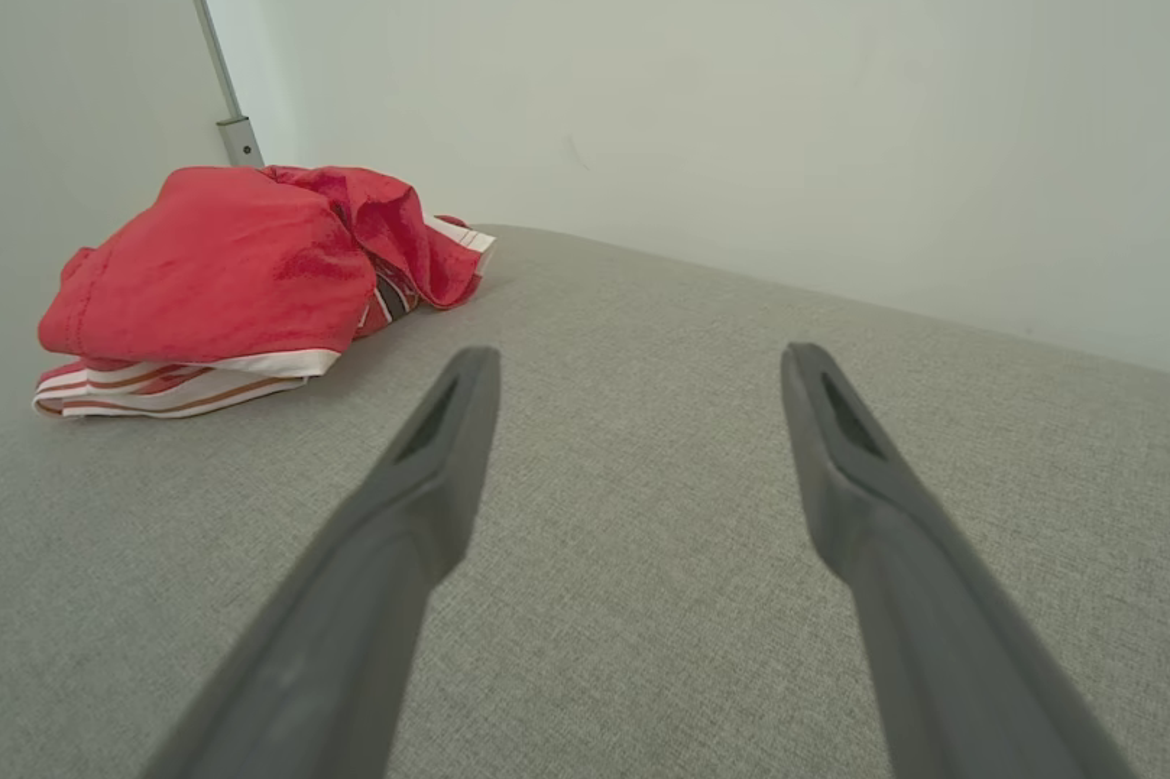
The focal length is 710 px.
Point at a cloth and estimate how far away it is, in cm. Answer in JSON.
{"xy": [276, 257], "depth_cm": 33.5}
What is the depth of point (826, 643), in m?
0.206
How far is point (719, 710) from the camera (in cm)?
19.1
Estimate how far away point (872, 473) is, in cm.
8.5
